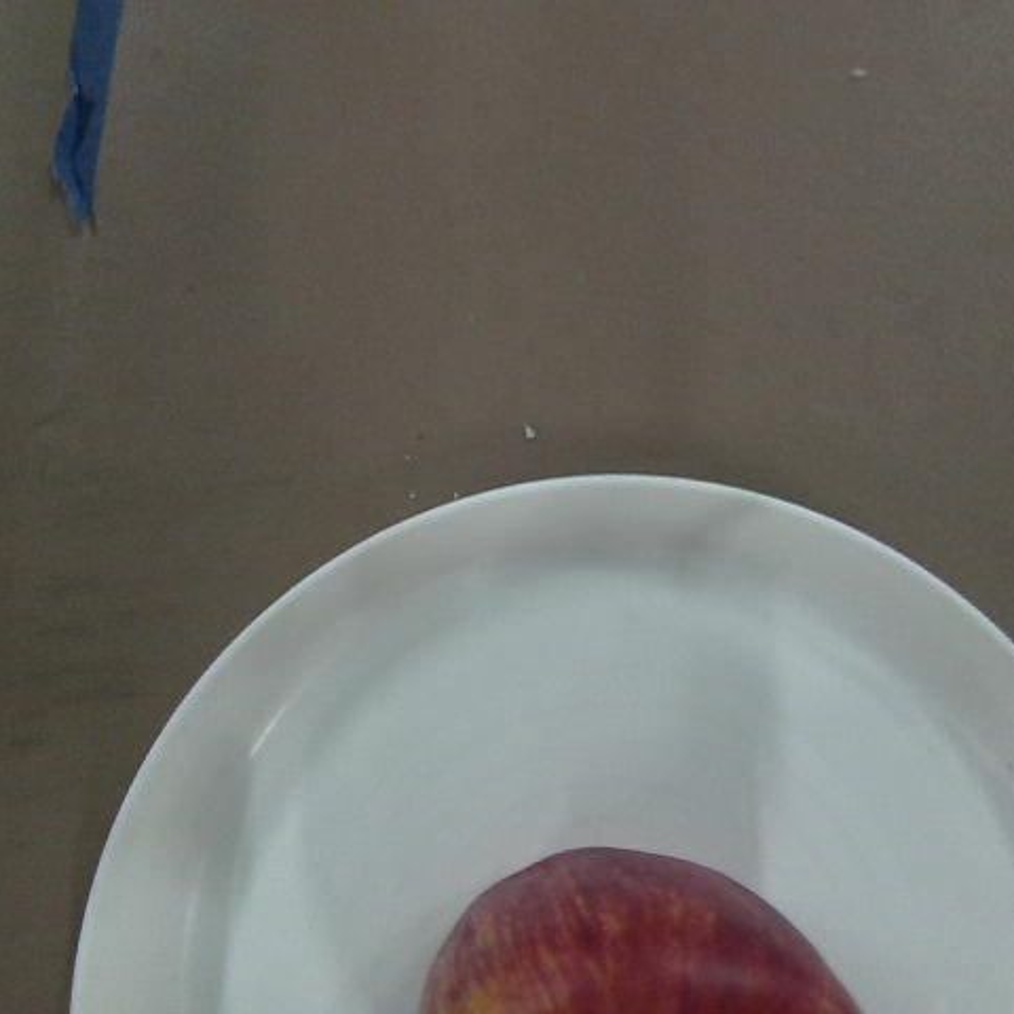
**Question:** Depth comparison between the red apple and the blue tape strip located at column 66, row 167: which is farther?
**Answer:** The blue tape strip

